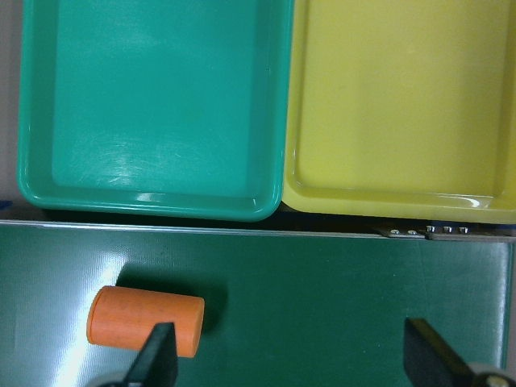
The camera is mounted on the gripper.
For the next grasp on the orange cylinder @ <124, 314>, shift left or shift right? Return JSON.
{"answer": "left"}
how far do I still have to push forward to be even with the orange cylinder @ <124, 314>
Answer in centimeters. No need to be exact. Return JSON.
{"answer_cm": 12}
